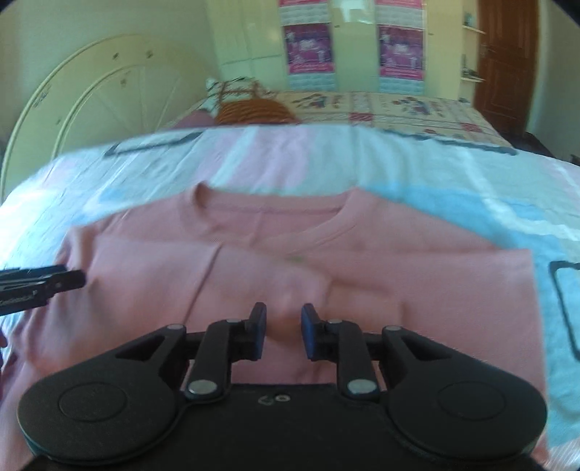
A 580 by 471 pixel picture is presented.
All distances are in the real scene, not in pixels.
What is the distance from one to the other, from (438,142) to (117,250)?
1.440 feet

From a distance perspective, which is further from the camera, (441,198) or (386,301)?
(441,198)

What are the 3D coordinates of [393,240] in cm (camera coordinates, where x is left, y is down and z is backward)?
(-9.2, -0.6, -21.5)

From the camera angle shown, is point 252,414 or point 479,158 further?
point 479,158

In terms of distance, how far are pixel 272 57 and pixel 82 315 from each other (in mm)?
2340

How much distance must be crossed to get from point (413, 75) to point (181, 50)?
1802mm

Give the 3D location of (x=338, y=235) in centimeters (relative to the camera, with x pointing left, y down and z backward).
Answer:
(-4.6, -1.0, -22.8)

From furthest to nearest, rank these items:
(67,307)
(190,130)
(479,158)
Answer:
(190,130) → (479,158) → (67,307)

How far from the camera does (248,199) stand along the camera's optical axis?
281 mm

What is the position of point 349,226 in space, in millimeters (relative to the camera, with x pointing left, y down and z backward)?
(-57, -18, -233)

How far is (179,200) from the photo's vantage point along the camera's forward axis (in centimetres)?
29.2

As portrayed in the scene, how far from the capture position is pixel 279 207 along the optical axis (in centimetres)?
26.5

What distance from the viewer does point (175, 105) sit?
1.472 metres

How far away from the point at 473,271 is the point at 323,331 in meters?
0.159

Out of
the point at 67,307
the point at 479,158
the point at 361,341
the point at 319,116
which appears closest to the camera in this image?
the point at 361,341

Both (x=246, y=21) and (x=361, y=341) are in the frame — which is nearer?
(x=361, y=341)

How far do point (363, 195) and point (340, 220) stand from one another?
1.51 inches

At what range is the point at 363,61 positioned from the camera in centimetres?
173.5

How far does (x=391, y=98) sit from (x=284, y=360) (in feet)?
5.596

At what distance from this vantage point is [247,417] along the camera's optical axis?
0.048 metres

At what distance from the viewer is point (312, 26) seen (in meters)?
1.602

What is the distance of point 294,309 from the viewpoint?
17.9 cm

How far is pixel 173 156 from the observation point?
0.396 metres
